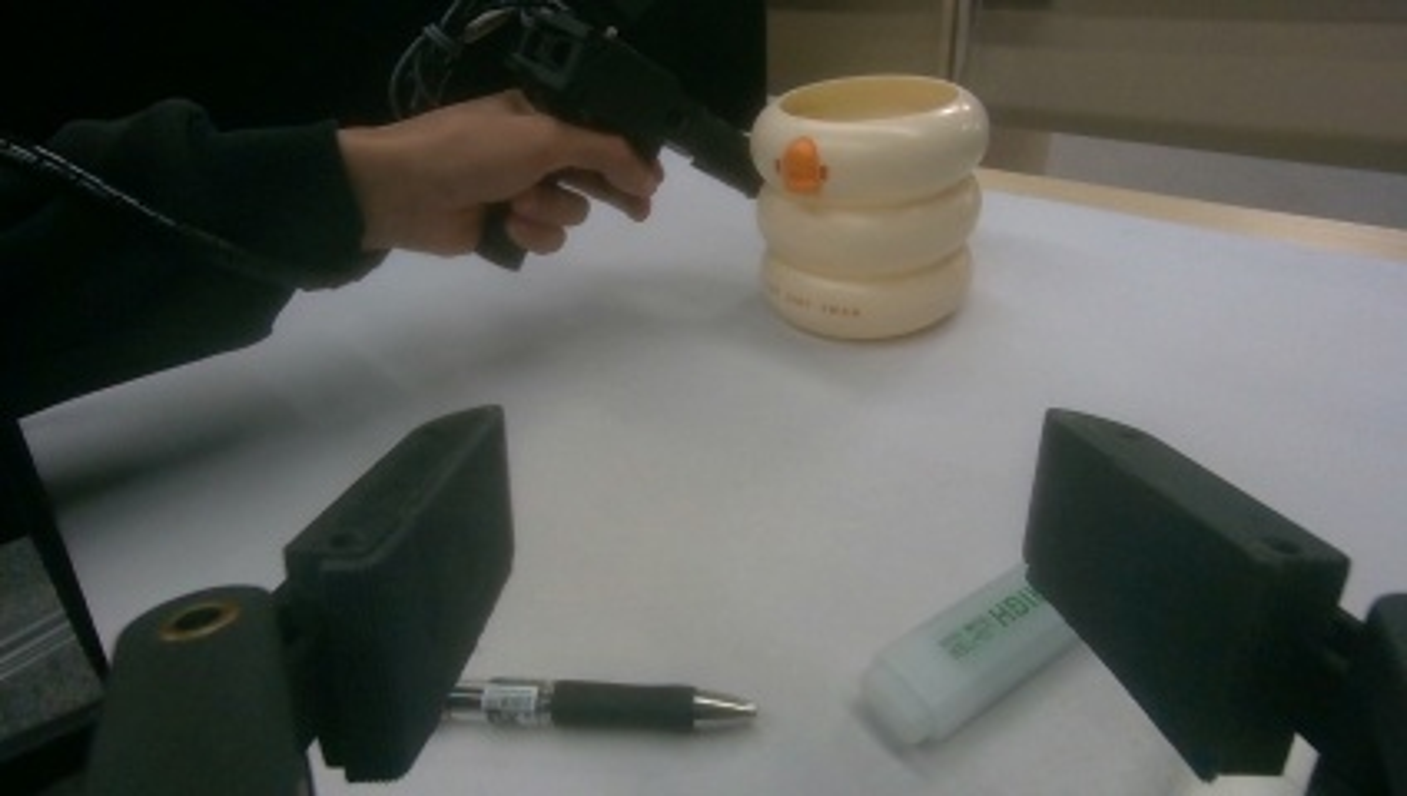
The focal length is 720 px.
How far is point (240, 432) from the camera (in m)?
0.328
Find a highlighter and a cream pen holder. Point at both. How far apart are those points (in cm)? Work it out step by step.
Highlighter: pixel (940, 674), depth ≈ 17.8 cm
Cream pen holder: pixel (867, 140), depth ≈ 28.2 cm
Difference across the image ≈ 16.9 cm
Depth difference = 28.2 - 17.8 = 10.4 cm
Distance = √(difference across the image² + depth difference²) = √(16.9² + 10.4²) = 19.8 cm
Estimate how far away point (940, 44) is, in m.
1.661
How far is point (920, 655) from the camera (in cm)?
18.3
